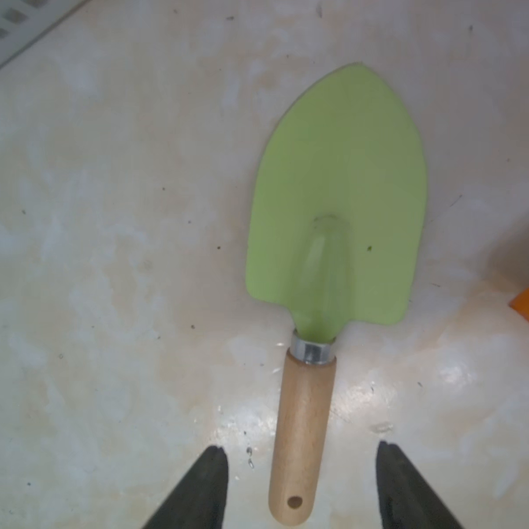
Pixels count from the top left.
I want to know how far the green trowel located at (324, 255) is from the camera. 0.126 meters
Please tell me how far I should go up or down in the end effector's frame to center on the green trowel located at (324, 255). up by 0.040 meters
In which direction and by how much should the end effector translate sideways to align with the green trowel located at (324, 255)? right by 0.008 meters
